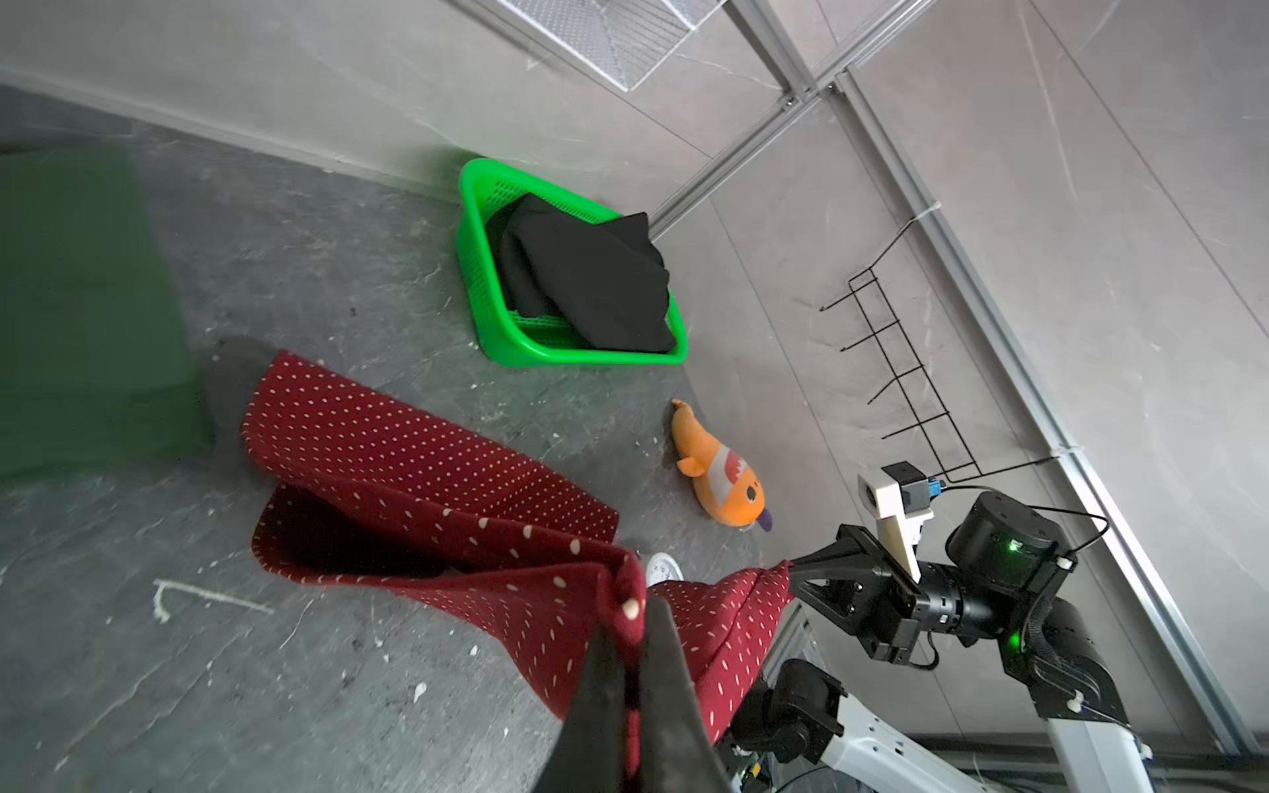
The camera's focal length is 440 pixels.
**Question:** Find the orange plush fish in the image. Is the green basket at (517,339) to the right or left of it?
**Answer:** left

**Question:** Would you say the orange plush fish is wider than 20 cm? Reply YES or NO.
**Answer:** NO

